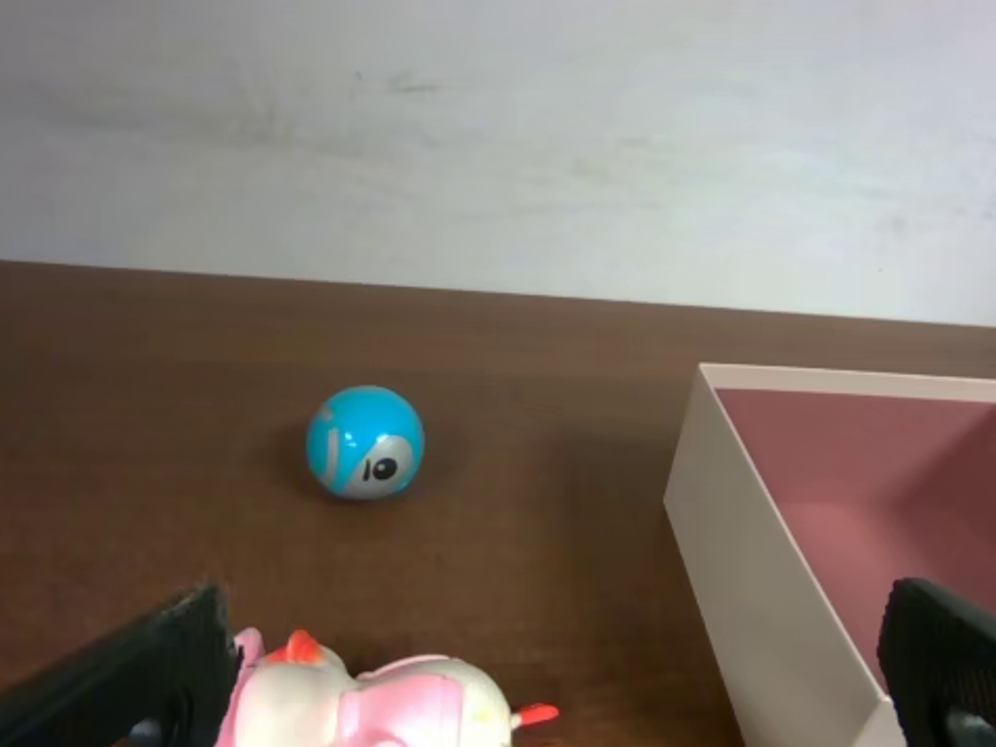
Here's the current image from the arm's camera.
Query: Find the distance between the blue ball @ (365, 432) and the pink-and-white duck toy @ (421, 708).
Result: It's about 15.4 centimetres.
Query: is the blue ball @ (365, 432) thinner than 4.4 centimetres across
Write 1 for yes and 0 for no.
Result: 0
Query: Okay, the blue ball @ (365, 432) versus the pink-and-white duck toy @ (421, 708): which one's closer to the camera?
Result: The pink-and-white duck toy, I think.
